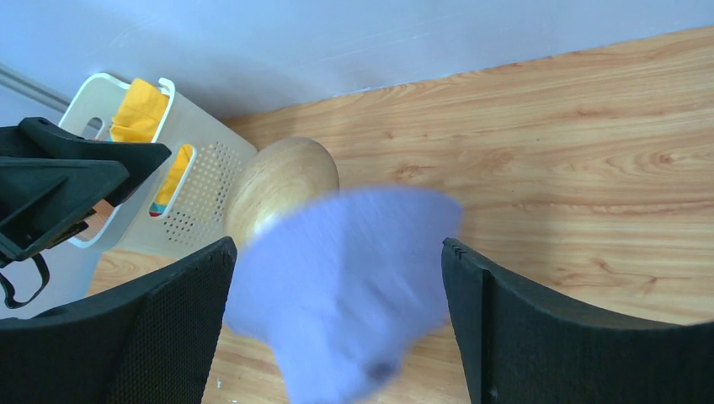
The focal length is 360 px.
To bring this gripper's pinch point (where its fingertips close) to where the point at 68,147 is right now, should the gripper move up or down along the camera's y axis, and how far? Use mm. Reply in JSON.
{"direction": "up", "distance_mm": 65}

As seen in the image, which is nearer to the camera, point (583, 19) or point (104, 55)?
point (583, 19)

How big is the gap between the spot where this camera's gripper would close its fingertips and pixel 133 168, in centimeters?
26.3

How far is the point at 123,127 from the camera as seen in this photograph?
0.611m

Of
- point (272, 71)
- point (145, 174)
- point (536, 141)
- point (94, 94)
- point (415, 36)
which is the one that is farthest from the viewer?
point (94, 94)

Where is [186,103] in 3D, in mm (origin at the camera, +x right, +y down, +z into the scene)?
(-241, -139, 519)

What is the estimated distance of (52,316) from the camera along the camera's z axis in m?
0.069

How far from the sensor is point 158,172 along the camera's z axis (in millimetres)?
490

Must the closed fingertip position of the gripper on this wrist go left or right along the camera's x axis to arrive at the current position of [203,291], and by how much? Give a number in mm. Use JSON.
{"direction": "left", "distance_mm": 42}

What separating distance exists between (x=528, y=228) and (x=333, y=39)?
346 mm

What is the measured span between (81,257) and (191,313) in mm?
913

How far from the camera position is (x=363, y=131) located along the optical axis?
0.564 m

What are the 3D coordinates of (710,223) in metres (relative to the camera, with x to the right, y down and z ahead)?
(0.322, 0.021, 0.324)

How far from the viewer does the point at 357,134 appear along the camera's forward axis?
0.568m

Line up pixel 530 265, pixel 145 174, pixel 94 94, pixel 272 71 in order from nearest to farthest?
pixel 145 174
pixel 530 265
pixel 272 71
pixel 94 94

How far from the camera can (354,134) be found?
22.45 inches

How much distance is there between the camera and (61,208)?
9.52 inches

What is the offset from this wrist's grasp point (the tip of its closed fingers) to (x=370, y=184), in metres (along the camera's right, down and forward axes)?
(0.031, -0.041, 0.374)

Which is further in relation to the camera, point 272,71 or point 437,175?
point 272,71

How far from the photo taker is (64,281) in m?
0.788

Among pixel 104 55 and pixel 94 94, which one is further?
pixel 94 94

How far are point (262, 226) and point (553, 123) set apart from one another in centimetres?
35.7

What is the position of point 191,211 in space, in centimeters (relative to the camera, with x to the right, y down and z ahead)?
(-24.9, 1.8, 55.4)

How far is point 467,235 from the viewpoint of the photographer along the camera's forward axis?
42.9 cm

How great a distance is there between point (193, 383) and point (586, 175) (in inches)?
16.41

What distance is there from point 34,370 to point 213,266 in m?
0.068

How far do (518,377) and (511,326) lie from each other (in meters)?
0.011
